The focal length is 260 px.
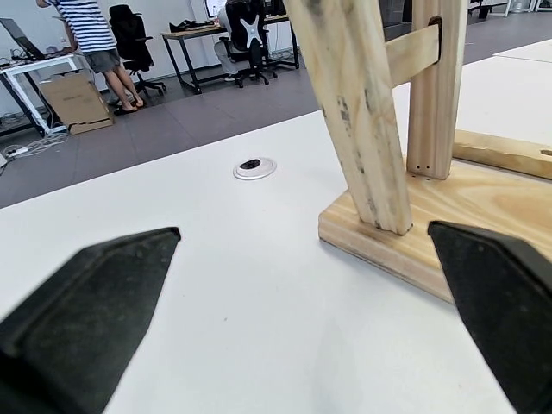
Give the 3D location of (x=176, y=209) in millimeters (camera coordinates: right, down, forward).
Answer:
(-132, -15, 315)

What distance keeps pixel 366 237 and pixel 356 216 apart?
2.5 cm

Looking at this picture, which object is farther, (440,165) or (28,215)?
(28,215)

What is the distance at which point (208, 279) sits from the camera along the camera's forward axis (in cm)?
22.7

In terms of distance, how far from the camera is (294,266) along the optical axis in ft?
0.747

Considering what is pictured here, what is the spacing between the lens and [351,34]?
0.406 ft

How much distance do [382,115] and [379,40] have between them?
35 millimetres

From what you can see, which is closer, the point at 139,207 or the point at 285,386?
the point at 285,386

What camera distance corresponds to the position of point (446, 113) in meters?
0.213

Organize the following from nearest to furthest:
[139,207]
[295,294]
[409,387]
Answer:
[409,387], [295,294], [139,207]

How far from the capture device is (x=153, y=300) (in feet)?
0.266

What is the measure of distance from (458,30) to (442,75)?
2.9 centimetres

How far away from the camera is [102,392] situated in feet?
0.197

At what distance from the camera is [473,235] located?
7.3 cm

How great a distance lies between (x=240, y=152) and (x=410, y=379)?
0.356 meters

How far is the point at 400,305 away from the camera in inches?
7.36

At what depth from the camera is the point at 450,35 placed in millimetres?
182

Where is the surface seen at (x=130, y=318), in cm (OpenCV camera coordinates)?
(-4.2, 2.6, 7.1)

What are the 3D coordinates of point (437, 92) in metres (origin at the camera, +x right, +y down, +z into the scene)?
(0.120, -0.102, 0.207)

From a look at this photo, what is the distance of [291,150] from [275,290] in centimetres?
24.9

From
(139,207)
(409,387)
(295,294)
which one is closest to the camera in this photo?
(409,387)

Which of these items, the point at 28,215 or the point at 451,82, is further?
the point at 28,215
